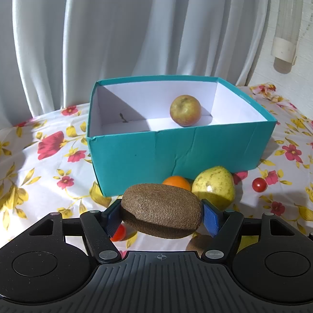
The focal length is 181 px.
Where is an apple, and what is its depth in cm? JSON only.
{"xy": [185, 110], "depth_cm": 36.5}
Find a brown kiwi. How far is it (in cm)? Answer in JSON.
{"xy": [160, 209], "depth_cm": 11.9}
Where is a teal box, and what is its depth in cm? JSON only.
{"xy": [173, 154], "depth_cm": 22.7}
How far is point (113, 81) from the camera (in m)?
0.34
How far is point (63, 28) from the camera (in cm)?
29.1
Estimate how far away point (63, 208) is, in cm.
23.2
